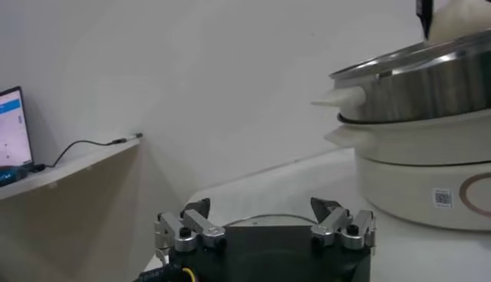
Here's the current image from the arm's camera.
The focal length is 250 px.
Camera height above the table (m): 0.23
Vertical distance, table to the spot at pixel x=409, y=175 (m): 0.08
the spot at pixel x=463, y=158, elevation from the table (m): 0.10
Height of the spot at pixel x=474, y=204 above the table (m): 0.05
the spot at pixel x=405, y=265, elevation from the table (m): 0.00
